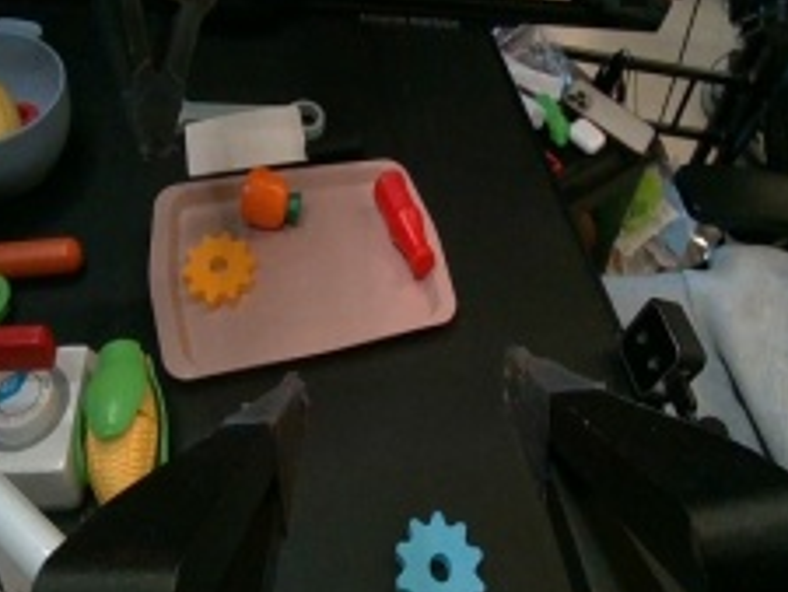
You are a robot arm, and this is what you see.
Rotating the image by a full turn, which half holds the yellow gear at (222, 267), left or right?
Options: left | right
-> left
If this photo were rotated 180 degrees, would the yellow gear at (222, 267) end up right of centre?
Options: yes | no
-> yes
